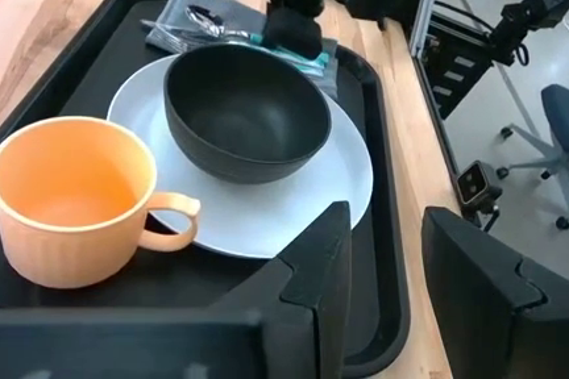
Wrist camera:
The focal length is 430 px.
Straight-line distance, the cup at column 71, row 167 to the grey cloth napkin at column 244, row 19?
Options: 34 cm | 51 cm
Answer: 34 cm
Would the bowl at column 246, row 107 make it through a 7.1 cm-wide passage?
Options: No | Yes
Answer: No
Farther one, the grey cloth napkin at column 244, row 19 or the bowl at column 246, row 107?
Options: the bowl | the grey cloth napkin
Answer: the grey cloth napkin
Distance of the cup at column 71, row 167 from the lens?
Options: 30 cm | 52 cm | 91 cm
Answer: 30 cm
distance camera the handle at column 165, row 242
Options: 16 cm | 32 cm | 62 cm | 122 cm
Answer: 32 cm
